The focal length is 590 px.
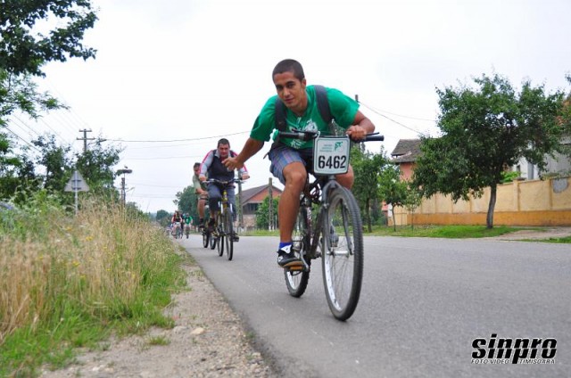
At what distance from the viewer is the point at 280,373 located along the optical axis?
2.80 meters

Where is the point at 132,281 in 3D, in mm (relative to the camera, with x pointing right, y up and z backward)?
(-1136, -686, -4348)

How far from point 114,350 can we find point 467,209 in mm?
32958

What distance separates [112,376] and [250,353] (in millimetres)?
736

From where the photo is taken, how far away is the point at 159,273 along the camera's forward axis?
20.6 ft

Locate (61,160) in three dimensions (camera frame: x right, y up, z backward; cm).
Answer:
(-1467, 184, -3828)

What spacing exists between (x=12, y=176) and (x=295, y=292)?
32.5 metres

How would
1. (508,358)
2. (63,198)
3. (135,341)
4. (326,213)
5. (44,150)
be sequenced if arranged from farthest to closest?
(44,150)
(63,198)
(326,213)
(135,341)
(508,358)

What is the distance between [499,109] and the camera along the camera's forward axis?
22.3 meters

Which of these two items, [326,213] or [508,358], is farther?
[326,213]

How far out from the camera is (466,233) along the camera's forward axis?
22594mm

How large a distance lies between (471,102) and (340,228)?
20640 mm

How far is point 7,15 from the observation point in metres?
19.1

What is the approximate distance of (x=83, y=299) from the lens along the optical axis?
13.3ft

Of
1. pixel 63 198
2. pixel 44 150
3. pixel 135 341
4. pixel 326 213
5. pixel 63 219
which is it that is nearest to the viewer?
pixel 135 341

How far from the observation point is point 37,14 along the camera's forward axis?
64.7 ft

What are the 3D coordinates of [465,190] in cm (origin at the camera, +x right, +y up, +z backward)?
(752, -6, -2448)

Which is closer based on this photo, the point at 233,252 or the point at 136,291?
the point at 136,291

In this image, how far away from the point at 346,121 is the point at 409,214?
1554 inches

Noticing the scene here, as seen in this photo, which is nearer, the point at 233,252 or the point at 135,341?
the point at 135,341

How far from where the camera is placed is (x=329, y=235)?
4.11m

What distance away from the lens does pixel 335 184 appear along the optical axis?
4.10m

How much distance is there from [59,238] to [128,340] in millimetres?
1736
